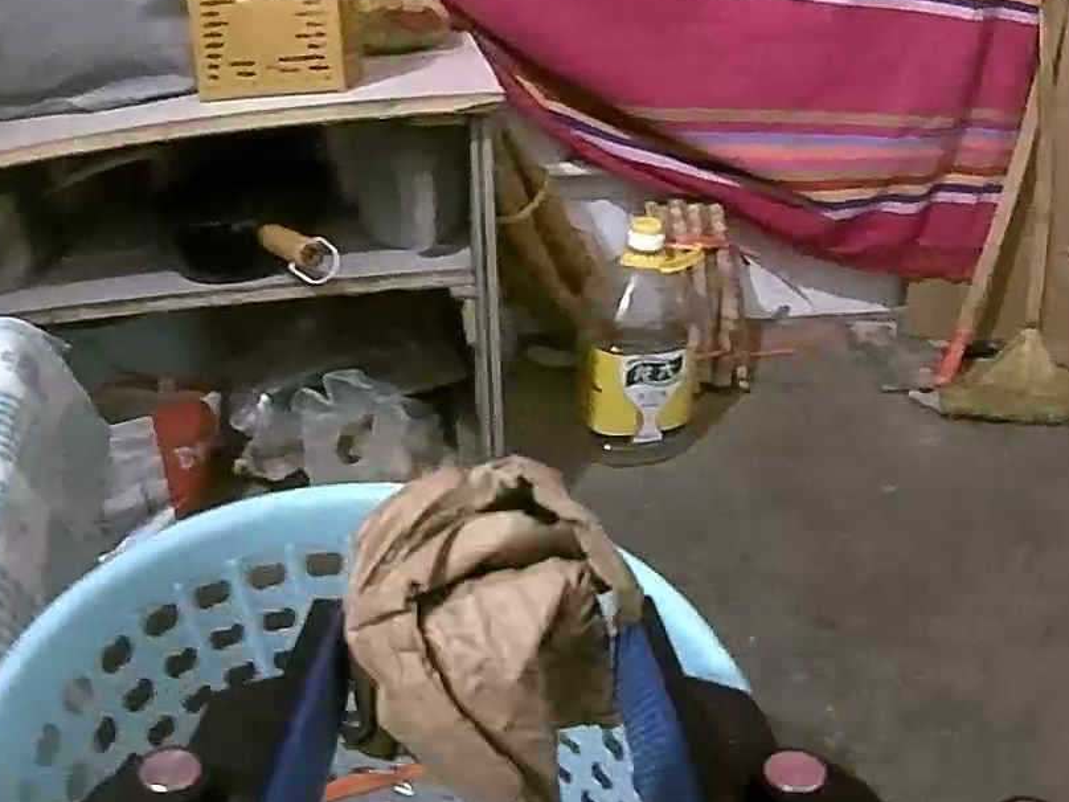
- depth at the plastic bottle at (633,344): 104.6 cm.
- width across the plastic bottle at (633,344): 15.0 cm.
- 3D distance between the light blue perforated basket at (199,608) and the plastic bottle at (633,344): 82.5 cm.
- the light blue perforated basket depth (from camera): 29.7 cm.
